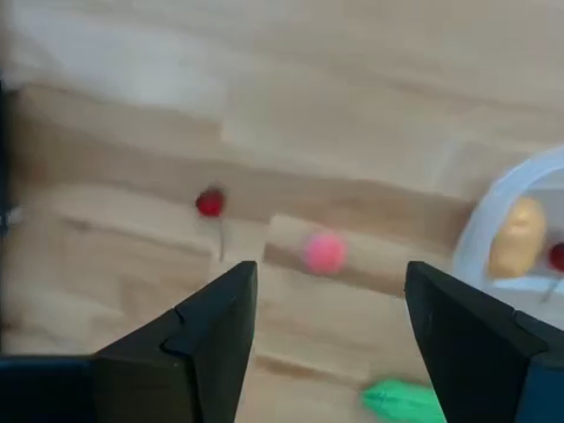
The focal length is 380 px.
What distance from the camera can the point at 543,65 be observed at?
9.21 inches

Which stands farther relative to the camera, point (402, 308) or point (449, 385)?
point (402, 308)

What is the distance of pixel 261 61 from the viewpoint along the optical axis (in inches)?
10.23

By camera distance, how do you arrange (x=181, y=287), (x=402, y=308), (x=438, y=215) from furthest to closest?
(x=181, y=287)
(x=402, y=308)
(x=438, y=215)

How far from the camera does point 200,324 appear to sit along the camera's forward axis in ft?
0.223

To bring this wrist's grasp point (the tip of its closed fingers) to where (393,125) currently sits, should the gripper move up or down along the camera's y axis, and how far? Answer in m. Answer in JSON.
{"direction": "up", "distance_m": 0.080}

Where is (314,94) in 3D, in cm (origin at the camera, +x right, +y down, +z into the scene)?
(2.3, -8.0, 26.1)

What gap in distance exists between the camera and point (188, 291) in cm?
32.5

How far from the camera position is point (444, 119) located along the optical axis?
25.3 centimetres

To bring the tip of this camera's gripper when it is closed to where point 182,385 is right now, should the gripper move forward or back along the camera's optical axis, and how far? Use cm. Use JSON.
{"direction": "back", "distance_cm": 5.3}

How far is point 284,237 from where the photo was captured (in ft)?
0.974

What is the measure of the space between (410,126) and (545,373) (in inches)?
8.92

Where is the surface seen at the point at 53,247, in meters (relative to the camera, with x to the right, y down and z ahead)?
(-0.191, 0.030, 0.328)

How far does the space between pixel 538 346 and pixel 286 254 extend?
9.67 inches

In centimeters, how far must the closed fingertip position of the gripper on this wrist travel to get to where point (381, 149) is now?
17.8

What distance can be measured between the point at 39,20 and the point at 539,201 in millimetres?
373

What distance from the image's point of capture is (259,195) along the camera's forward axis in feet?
0.949

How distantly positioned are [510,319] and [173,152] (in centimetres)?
26.0

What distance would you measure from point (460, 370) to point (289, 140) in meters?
0.216

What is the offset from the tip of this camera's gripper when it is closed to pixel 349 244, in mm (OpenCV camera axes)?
(35, 6, 182)

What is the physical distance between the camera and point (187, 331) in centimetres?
6.6

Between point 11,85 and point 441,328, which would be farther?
point 11,85

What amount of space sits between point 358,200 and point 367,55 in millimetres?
99

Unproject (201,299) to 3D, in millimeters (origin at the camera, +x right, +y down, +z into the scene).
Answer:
(-17, 18, 80)

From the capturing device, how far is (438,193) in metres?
0.268

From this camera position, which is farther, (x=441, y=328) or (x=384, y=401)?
(x=384, y=401)

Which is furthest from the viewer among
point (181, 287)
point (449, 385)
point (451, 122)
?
point (181, 287)
